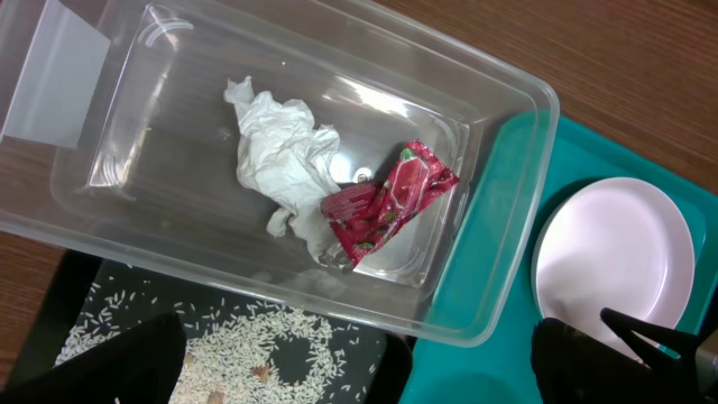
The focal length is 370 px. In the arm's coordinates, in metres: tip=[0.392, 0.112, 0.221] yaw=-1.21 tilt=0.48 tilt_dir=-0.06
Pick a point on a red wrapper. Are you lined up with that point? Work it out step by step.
Red wrapper: pixel (370, 209)
Going straight down, the gripper lands at: (306, 239)
Gap right in the picture ≈ 0.050 m
Gap up in the picture ≈ 0.025 m
Picture right, in the arm's axes = (cos(yaw), sin(yaw)) = (cos(-1.21), sin(-1.21)) = (0.353, -0.936)
Picture up, in the arm's axes = (-sin(yaw), cos(yaw)) = (0.936, 0.353)
Move = gap right × picture right + gap up × picture up = 0.050 × (0.353, -0.936) + 0.025 × (0.936, 0.353) = (0.041, -0.038) m
Target = tip + move = (0.392, 0.112) + (0.041, -0.038) = (0.433, 0.074) m
Distance to move = √(0.041² + (-0.038)²) = 0.056 m
Lined up (within 0.02 m)? 0.056 ≥ 0.02, so no
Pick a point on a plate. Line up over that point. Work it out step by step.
Plate: pixel (614, 262)
Going straight down, the gripper lands at: (306, 239)
Gap right in the picture ≈ 0.318 m
Gap up in the picture ≈ -0.030 m
Picture right, in the arm's axes = (cos(yaw), sin(yaw)) = (cos(-1.21), sin(-1.21)) = (0.353, -0.936)
Picture up, in the arm's axes = (-sin(yaw), cos(yaw)) = (0.936, 0.353)
Move = gap right × picture right + gap up × picture up = 0.318 × (0.353, -0.936) + (-0.030) × (0.936, 0.353) = (0.084, -0.308) m
Target = tip + move = (0.392, 0.112) + (0.084, -0.308) = (0.476, -0.196) m
Distance to move = √(0.084² + (-0.308)²) = 0.319 m
Lined up to begin with (within 0.02 m)? 0.319 ≥ 0.02, so no
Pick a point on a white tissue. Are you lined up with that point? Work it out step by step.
White tissue: pixel (285, 152)
Going straight down, the gripper lands at: (306, 239)
Gap right in the picture ≈ -0.018 m
Gap up in the picture ≈ 0.067 m
Picture right, in the arm's axes = (cos(yaw), sin(yaw)) = (cos(-1.21), sin(-1.21)) = (0.353, -0.936)
Picture up, in the arm's axes = (-sin(yaw), cos(yaw)) = (0.936, 0.353)
Move = gap right × picture right + gap up × picture up = -0.018 × (0.353, -0.936) + 0.067 × (0.936, 0.353) = (0.056, 0.040) m
Target = tip + move = (0.392, 0.112) + (0.056, 0.040) = (0.448, 0.152) m
Distance to move = √(0.056² + 0.040²) = 0.069 m
Lined up (within 0.02 m)? 0.069 ≥ 0.02, so no
